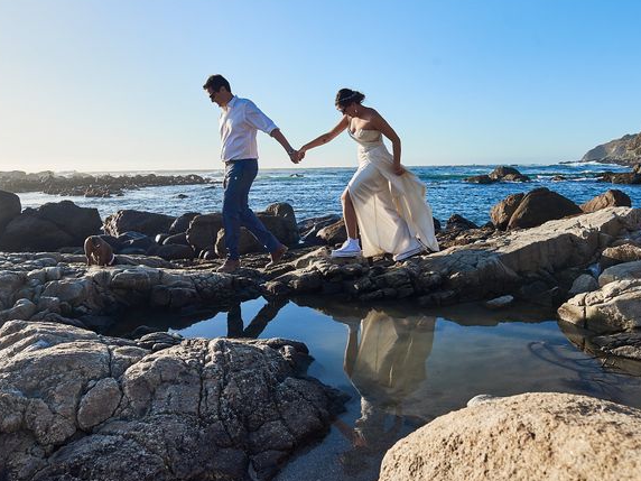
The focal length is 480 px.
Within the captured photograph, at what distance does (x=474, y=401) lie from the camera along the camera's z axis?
2359 mm

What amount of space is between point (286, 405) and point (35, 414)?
128cm

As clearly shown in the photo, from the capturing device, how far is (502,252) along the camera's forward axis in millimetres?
5763

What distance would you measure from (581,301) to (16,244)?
36.5ft

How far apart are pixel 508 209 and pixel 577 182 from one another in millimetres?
32201

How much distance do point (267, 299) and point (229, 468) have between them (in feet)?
11.1

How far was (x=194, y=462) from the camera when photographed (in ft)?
7.66

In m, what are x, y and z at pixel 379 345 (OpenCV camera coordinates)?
(0.50, 0.88, 4.07)

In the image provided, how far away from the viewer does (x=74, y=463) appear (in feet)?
7.17

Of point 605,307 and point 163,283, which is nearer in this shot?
point 605,307

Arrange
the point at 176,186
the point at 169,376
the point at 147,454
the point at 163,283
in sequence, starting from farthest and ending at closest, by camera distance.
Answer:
the point at 176,186, the point at 163,283, the point at 169,376, the point at 147,454

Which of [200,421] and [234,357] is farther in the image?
[234,357]

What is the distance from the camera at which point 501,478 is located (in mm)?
1394

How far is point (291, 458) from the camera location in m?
2.50

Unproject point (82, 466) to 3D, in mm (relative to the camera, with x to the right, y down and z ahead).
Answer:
(-1057, 1005, 2169)

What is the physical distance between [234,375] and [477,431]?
5.44 feet

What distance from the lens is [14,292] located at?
5005mm

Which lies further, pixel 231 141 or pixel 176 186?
pixel 176 186

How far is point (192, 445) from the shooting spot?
7.88 feet

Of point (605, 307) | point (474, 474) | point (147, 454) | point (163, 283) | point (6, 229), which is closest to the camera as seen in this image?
point (474, 474)

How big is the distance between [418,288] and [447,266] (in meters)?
0.47

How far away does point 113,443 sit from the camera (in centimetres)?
229

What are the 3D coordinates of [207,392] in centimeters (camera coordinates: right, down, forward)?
(-63, 85, 271)
